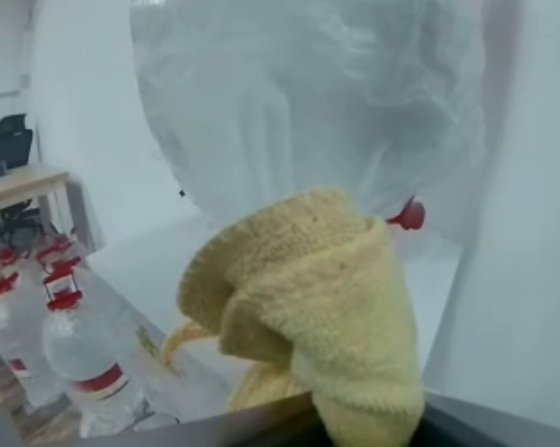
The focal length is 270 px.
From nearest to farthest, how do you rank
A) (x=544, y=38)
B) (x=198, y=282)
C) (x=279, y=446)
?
(x=279, y=446) → (x=198, y=282) → (x=544, y=38)

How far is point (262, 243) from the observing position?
0.273 feet

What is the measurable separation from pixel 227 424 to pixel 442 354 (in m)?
0.35

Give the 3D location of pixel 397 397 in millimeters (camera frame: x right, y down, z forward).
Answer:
(31, 50, 63)

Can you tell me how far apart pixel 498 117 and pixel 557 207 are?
0.388 ft

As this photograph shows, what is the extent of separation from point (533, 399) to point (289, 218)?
446mm

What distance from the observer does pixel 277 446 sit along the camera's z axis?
6.0 cm

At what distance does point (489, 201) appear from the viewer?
9.29 inches

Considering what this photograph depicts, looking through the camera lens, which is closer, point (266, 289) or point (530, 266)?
point (266, 289)

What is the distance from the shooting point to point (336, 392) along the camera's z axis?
0.223 ft

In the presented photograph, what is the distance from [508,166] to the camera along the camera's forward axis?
0.714ft

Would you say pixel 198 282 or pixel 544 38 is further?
pixel 544 38

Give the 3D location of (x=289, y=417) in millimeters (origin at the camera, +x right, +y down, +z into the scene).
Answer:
(-1, 59, 74)

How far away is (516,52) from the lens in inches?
7.60

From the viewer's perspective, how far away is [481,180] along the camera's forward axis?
0.24 m

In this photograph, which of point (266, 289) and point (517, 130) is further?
point (517, 130)

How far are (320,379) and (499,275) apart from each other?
0.29 metres

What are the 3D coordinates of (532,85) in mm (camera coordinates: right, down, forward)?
(240, -157, 189)

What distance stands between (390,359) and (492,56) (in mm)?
316

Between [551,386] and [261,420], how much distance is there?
16.57 inches

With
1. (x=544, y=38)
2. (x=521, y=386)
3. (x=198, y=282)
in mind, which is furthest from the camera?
(x=521, y=386)

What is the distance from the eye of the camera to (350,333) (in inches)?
2.71

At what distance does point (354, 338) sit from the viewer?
68 millimetres
